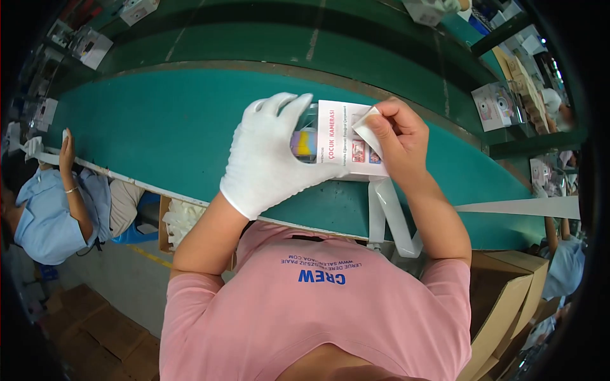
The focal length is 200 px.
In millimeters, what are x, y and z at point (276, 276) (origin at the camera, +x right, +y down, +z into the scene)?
(-26, 112, 225)

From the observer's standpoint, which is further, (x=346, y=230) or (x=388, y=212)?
(x=346, y=230)

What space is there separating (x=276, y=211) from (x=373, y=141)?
232 millimetres

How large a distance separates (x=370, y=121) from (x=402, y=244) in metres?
0.27

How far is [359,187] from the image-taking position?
0.38 metres

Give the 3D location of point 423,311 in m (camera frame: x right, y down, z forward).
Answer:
(0.162, 0.160, 0.170)

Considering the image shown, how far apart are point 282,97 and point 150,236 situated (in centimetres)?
104.3

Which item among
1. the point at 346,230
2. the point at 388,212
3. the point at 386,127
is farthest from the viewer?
the point at 346,230

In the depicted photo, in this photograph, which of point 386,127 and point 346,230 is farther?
point 346,230

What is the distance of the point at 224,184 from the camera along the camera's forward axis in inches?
8.70

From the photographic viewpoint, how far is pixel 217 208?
241mm

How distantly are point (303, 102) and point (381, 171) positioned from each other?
5.21 inches

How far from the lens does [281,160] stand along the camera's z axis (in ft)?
0.69

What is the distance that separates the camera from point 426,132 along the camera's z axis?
17.6cm

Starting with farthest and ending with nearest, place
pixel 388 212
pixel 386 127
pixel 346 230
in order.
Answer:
pixel 346 230 → pixel 388 212 → pixel 386 127

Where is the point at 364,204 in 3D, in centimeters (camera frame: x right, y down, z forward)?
(14.0, 3.6, 38.2)

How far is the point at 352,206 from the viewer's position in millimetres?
380

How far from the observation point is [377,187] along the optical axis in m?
0.31

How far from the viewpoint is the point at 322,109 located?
0.23 m

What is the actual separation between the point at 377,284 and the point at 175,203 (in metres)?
0.81

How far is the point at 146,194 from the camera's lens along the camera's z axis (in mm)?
674

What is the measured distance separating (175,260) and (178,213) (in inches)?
22.74
